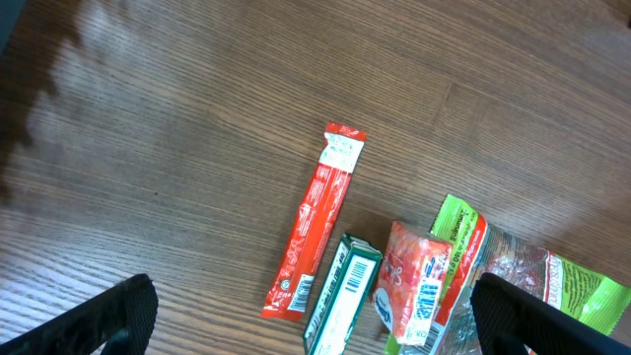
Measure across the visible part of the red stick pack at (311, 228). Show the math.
Real size ≈ 15.3 cm
Endpoints: (281, 317), (347, 128)
Size in the image = √((347 − 281)² + (317 − 128)²) = 200 px
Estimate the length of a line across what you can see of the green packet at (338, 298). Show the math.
Real size ≈ 3.2 cm
Endpoints: (321, 291), (360, 307)
Size in the image = √((360 − 321)² + (307 − 291)²) = 42 px
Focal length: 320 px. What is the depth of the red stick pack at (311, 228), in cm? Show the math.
Depth = focal length × real size / size in the image = 320 × 15.3 / 200 = 24.5 cm
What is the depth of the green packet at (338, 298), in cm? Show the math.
Depth = focal length × real size / size in the image = 320 × 3.2 / 42 = 24.4 cm
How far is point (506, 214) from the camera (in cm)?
28.0
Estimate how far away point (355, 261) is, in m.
0.222
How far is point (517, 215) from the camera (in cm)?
28.2
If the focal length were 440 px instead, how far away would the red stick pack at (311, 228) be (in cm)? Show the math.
Depth = focal length × real size / size in the image = 440 × 15.3 / 200 = 33.7 cm
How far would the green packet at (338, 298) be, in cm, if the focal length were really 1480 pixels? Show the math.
Depth = focal length × real size / size in the image = 1480 × 3.2 / 42 = 112.8 cm
